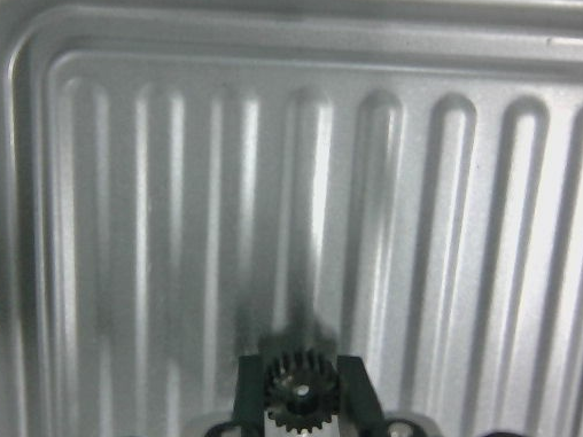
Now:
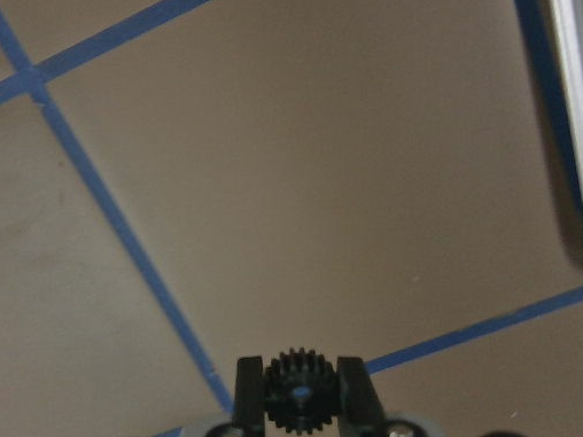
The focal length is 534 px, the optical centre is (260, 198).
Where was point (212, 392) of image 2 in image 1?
out of view
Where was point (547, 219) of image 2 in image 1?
out of view
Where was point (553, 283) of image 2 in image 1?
out of view
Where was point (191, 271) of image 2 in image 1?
out of view
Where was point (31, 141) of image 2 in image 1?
out of view
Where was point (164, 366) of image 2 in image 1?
out of view
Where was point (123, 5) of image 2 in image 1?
out of view
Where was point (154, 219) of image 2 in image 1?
out of view
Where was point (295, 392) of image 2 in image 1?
moved
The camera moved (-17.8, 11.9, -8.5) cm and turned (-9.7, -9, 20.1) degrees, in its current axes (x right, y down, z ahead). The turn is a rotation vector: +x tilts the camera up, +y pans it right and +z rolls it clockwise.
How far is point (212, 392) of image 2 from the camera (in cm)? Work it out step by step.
Same point in image 1: out of view, so can't triangulate
Depth ≈ 34.5 cm
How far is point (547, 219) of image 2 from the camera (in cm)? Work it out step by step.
Same point in image 1: out of view, so can't triangulate
Depth ≈ 29.5 cm
